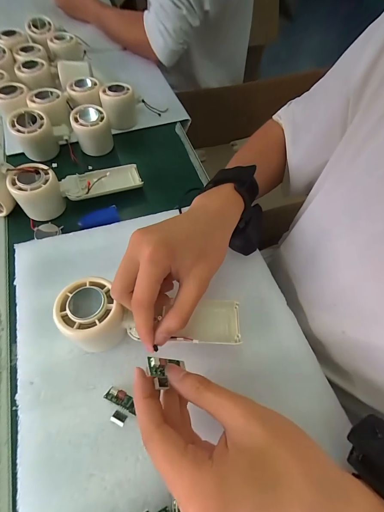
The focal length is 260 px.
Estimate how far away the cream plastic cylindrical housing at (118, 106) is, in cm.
45.4
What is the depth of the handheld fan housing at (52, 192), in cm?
36.0
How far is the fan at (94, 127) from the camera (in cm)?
41.6
